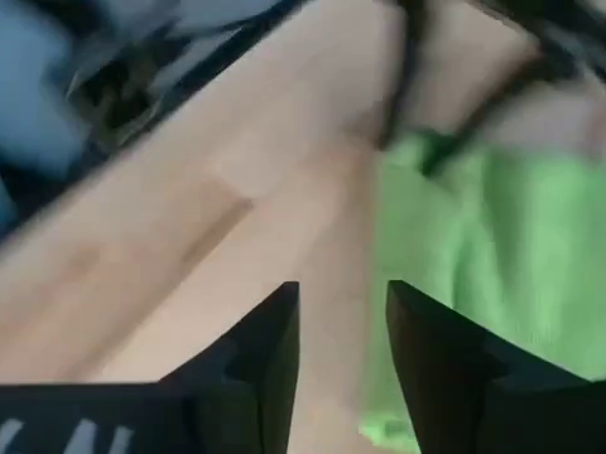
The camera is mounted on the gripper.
Prompt: Estimate the real-world distance between the point at (301, 71) and the point at (244, 116). Reply in plain English.
Response: The estimated distance from the point at (244, 116) to the point at (301, 71) is 0.052 m.

Prompt: Where along the depth axis is the point at (287, 431), counting from the camera? Reply in plain English.
Response: The distance from the camera to the point at (287, 431) is 0.086 m.

Prompt: In this picture, how far from the camera is the point at (110, 155)? Reply in plain English.
Response: The distance between the lens and the point at (110, 155) is 0.250 m.

Prompt: Which is the far one, the point at (244, 116) or the point at (308, 298)? Reply in plain English.
Response: Depth comparison of the point at (244, 116) and the point at (308, 298): the farther is the point at (244, 116).

Prompt: How much distance separates the camera from the point at (557, 211)? Reply in plain English.
Response: Measured from the camera, the point at (557, 211) is 0.192 m away.

Prompt: I'd like to know how much farther the point at (301, 71) is than the point at (424, 162) from where the camera is. Reply in plain English.
Response: Relative to the point at (424, 162), the point at (301, 71) is further back by 0.057 m.

